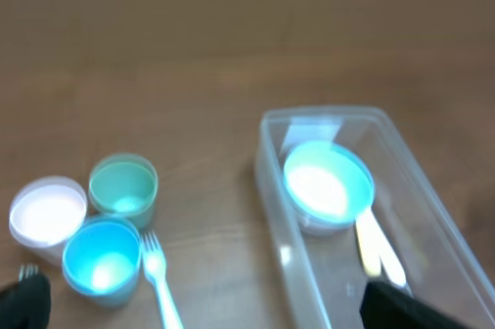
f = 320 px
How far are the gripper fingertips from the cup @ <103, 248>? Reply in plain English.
Measured from the fingertips, the cup @ <103, 248> is 30.6cm away.
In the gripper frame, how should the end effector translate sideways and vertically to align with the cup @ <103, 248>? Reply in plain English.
In gripper coordinates, pointing the fingers straight at the cup @ <103, 248> calls for a shift of 12.2cm left and 16.7cm down.
